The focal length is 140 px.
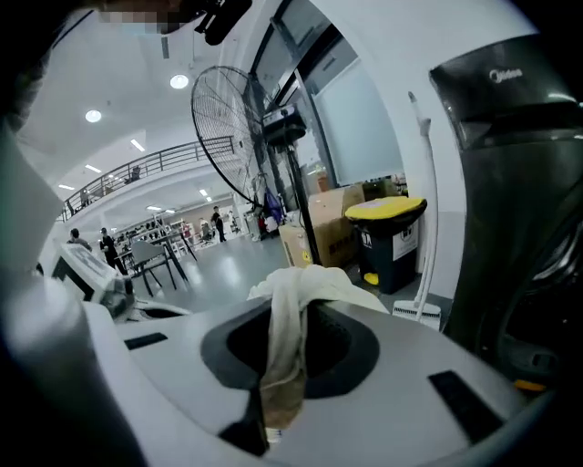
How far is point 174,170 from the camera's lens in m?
3.441

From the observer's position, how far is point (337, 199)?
109.4 cm

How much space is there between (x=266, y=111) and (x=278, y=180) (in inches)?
58.78

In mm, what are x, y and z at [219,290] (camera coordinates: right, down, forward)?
(-804, 666, 1291)

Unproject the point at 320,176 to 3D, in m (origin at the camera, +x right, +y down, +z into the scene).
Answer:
(0.272, -0.543, 1.383)

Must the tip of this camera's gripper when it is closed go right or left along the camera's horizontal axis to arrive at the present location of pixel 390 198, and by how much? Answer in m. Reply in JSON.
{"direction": "right", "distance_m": 0.637}

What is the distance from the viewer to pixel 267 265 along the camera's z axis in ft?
5.461

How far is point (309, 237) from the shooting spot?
0.675m

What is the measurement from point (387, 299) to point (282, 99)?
9.967 ft

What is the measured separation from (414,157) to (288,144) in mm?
735

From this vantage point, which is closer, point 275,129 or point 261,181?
point 275,129

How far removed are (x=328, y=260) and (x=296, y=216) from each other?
655 mm

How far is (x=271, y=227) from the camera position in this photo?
118.52 inches

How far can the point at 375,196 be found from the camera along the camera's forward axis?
1.481 meters

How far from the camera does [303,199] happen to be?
0.637 metres

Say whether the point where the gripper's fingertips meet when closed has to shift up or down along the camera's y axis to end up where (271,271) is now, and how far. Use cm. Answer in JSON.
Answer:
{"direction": "down", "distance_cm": 43.1}

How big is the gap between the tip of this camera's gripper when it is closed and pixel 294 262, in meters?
1.126

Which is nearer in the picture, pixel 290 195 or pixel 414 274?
pixel 414 274

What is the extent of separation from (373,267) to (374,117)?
1.301 m

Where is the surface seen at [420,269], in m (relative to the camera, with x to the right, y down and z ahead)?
(0.880, 0.289, 0.740)

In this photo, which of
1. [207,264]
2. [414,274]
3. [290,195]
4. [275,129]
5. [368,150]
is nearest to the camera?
[275,129]

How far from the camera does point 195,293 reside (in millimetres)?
1307

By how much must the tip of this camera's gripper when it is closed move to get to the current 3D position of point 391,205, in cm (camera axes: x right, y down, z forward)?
(50.8, -16.9, 51.6)

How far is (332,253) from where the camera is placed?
3.290ft

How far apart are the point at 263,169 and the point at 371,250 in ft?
10.788

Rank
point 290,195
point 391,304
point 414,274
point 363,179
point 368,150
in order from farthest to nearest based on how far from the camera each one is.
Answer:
point 290,195
point 363,179
point 368,150
point 414,274
point 391,304

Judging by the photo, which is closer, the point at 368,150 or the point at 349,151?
the point at 368,150
